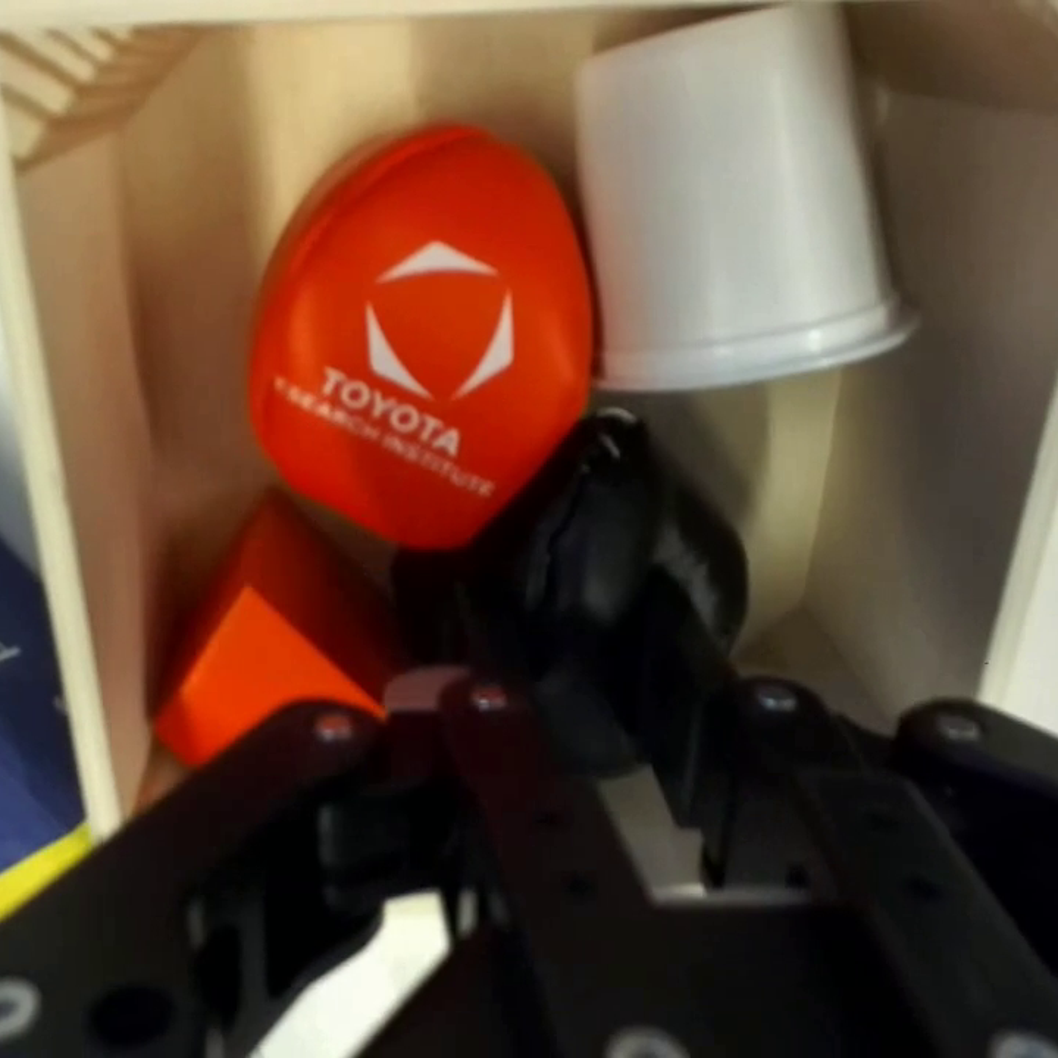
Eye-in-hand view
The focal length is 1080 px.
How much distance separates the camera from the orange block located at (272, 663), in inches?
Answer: 6 in
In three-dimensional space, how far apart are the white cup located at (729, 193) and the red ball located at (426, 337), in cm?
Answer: 5 cm
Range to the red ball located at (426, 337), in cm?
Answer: 16 cm
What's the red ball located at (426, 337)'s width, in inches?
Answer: 2 in
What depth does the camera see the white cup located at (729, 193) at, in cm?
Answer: 15 cm
